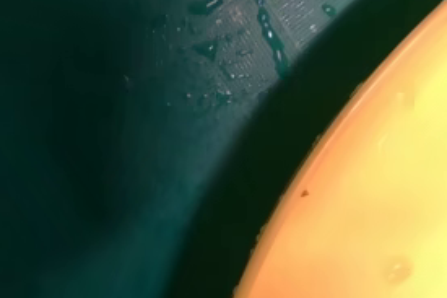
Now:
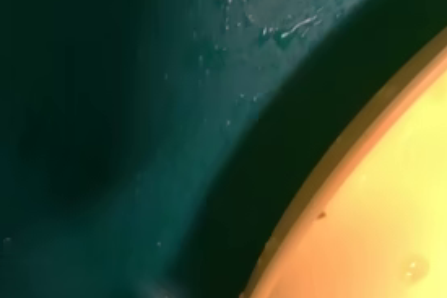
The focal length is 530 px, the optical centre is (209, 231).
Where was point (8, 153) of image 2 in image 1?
out of view
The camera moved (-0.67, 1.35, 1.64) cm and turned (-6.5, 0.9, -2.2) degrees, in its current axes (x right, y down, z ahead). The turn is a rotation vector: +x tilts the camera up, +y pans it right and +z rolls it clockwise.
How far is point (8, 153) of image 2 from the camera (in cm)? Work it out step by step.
Same point in image 1: out of view, so can't triangulate
Estimated depth ≈ 7.5 cm
